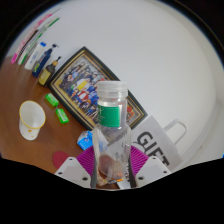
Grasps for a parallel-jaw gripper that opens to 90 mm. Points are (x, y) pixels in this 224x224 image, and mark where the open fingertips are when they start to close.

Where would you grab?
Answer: [[57, 121], [69, 120]]

